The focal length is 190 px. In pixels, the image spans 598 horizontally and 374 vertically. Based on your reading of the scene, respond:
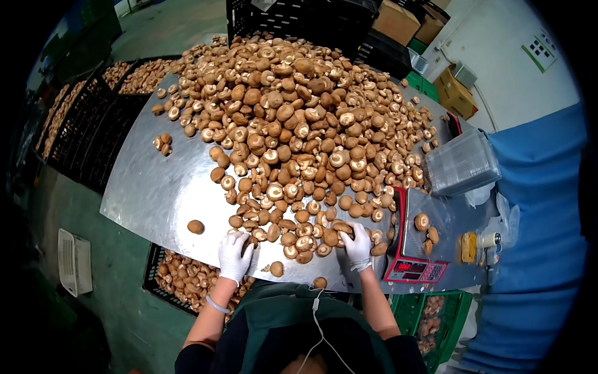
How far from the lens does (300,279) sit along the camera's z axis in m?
0.53

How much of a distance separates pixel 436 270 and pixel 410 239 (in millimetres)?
247

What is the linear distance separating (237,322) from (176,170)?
0.52 meters

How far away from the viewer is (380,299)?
0.39 metres

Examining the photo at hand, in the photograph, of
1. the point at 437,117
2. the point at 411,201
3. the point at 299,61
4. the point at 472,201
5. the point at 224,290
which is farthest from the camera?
the point at 437,117

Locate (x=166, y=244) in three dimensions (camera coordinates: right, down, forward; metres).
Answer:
(-0.419, 0.164, 0.481)

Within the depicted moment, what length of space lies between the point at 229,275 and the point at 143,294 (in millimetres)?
1400

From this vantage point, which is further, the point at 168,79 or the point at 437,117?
the point at 437,117

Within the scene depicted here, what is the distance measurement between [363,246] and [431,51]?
2.62 metres

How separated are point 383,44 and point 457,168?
0.97 m

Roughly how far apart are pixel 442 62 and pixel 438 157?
6.203 feet

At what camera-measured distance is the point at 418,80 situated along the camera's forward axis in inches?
53.56

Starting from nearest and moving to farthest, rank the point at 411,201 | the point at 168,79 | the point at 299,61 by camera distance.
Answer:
the point at 299,61 < the point at 411,201 < the point at 168,79

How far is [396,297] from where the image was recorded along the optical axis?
2.556 ft

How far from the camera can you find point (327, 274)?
1.779 ft

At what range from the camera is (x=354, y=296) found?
0.52 m

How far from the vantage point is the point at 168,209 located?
0.51 metres

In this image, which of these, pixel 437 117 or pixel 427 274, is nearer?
pixel 427 274

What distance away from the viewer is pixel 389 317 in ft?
1.19

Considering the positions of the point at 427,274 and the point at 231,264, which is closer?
the point at 231,264

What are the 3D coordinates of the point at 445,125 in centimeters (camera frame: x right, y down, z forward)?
(94.3, -42.5, 92.2)

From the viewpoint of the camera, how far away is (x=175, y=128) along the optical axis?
609 millimetres

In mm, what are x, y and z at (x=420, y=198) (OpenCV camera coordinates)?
(413, 25, 562)
